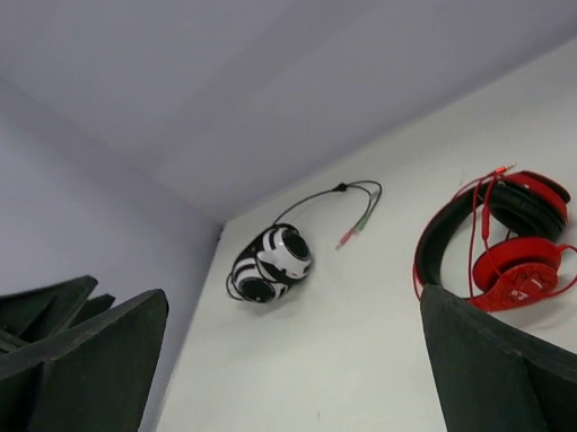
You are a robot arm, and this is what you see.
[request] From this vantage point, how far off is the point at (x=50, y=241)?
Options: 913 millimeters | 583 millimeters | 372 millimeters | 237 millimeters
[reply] 913 millimeters
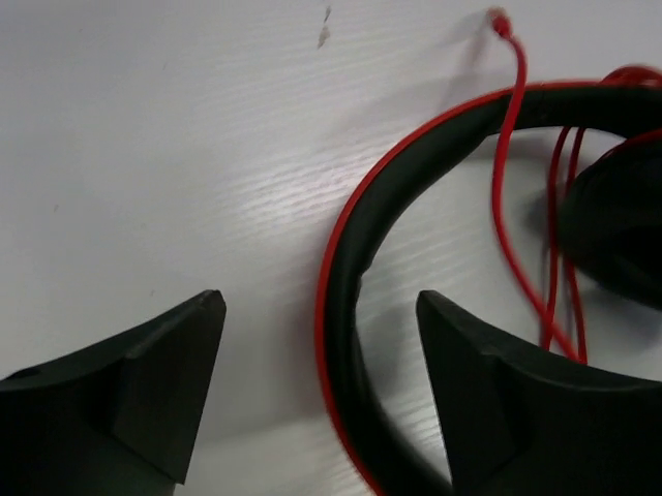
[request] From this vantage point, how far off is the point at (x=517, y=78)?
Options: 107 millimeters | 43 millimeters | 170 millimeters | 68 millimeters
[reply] 170 millimeters
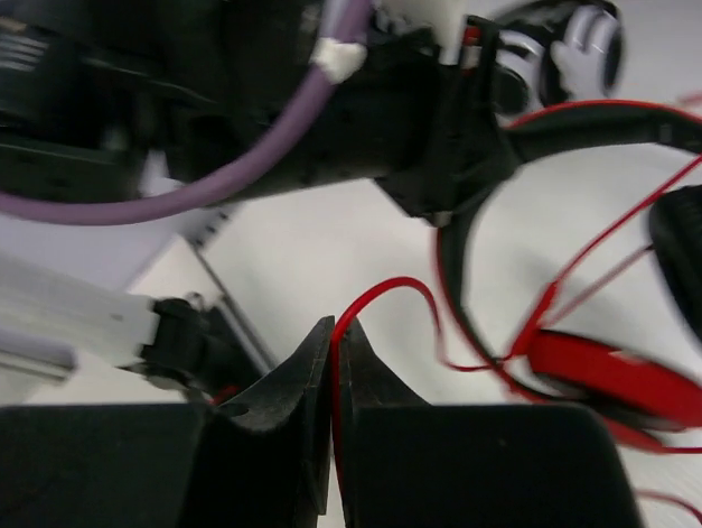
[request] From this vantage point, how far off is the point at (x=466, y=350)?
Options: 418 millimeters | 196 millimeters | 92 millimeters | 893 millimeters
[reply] 418 millimeters
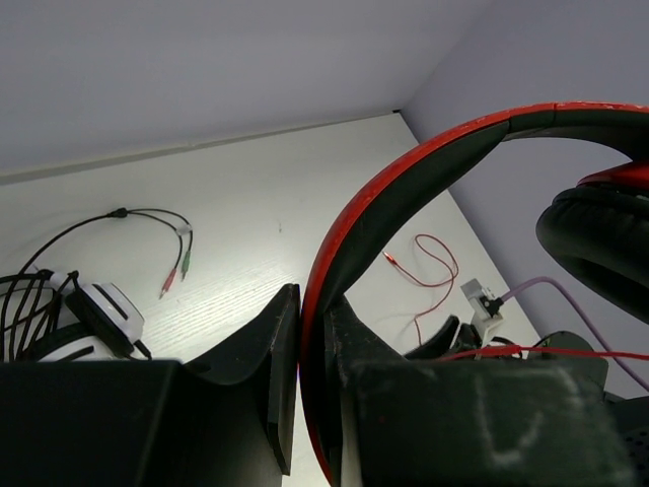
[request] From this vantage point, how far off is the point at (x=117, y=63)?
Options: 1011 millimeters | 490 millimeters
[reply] 490 millimeters
